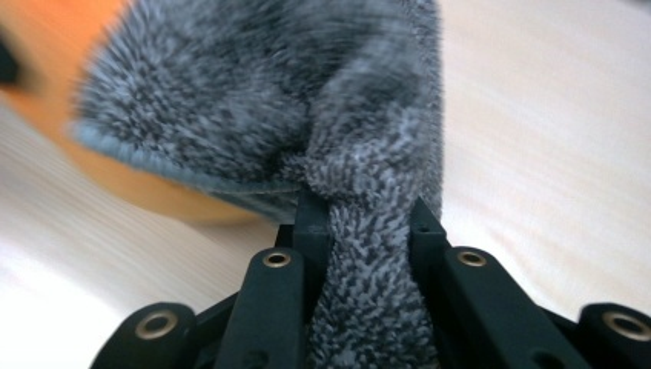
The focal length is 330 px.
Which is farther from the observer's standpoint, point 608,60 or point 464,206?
point 608,60

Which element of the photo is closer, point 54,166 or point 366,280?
point 366,280

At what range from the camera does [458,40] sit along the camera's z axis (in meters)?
0.29

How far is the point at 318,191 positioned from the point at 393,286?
2.9 centimetres

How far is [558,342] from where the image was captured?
0.05 metres

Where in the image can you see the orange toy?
(154, 191)

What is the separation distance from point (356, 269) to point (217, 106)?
52 millimetres

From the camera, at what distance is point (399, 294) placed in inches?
2.81

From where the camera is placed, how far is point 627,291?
203 millimetres

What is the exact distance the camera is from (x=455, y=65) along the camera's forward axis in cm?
27.8

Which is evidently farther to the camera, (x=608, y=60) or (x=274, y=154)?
(x=608, y=60)

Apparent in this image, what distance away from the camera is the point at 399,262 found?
7.4 cm

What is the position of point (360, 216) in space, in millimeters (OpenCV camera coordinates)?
(8, 7, 76)

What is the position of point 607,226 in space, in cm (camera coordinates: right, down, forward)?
(19.1, 2.9, 22.4)

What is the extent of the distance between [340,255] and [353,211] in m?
0.01

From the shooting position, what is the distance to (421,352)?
0.225 ft

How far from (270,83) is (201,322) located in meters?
0.06

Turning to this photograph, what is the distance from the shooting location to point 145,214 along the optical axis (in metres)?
0.18
